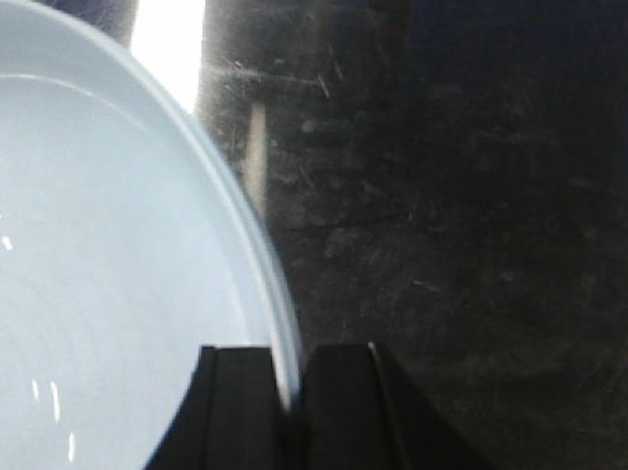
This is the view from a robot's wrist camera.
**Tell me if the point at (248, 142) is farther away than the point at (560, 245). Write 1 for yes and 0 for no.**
1

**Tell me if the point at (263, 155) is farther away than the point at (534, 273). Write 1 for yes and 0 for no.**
1

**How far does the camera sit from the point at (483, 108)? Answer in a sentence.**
The camera is separated from the point at (483, 108) by 0.313 meters.

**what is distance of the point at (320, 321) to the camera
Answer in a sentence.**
The point at (320, 321) is at a depth of 0.277 meters.

